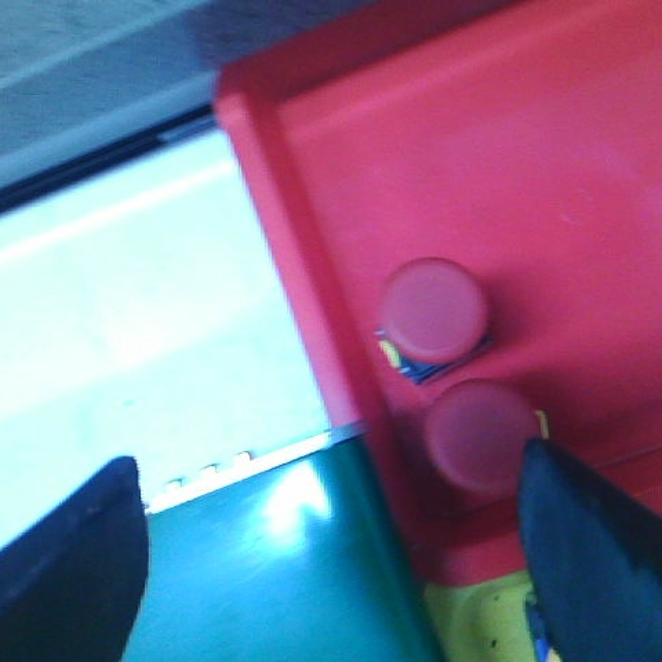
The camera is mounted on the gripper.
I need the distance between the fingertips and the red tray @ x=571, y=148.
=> 23.4 cm
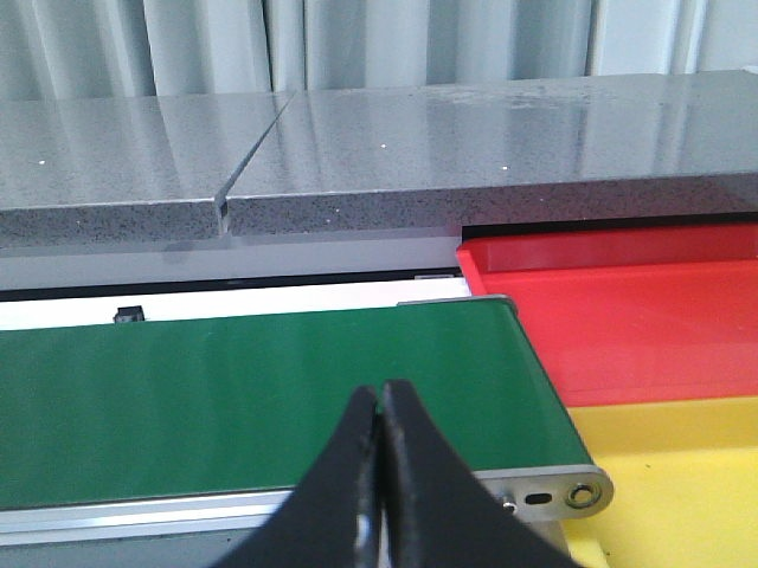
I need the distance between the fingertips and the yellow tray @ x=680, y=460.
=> 27.9 cm
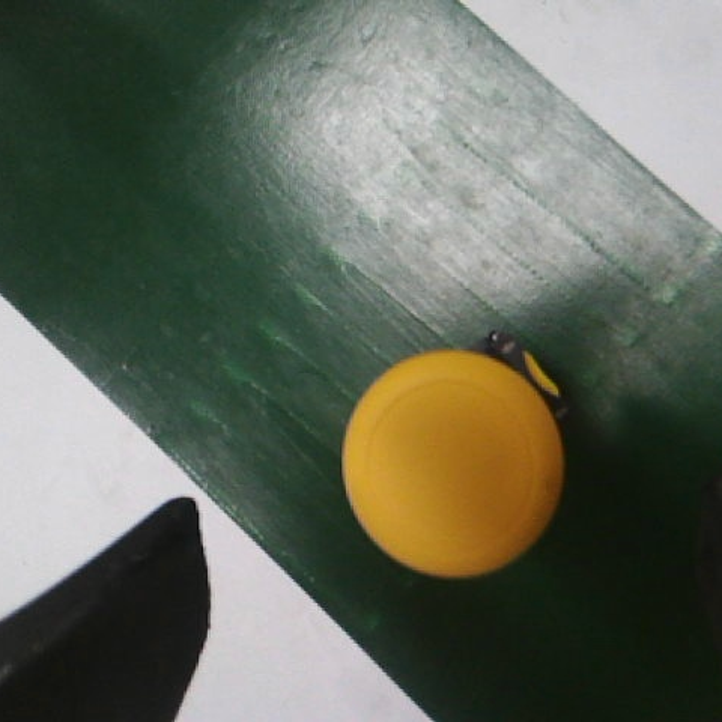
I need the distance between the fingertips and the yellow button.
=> 1.7 cm
